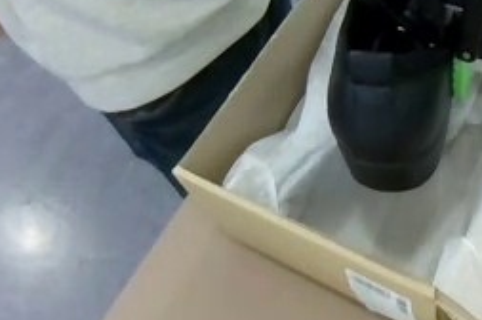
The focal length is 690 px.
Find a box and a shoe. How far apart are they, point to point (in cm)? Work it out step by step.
Box: at (258, 109), depth: about 55.3 cm
Shoe: at (389, 84), depth: about 34.9 cm
Gap in the image plane: about 8.5 cm
Depth gap = 55.3 - 34.9 = 20.4 cm
Straight-line distance = sqrt(gap in the image plane^2 + depth gap^2) = sqrt(8.5^2 + 20.4^2) = 22.1 cm
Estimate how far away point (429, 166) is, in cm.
41.1
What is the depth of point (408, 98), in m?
0.356
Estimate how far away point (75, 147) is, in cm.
192.4
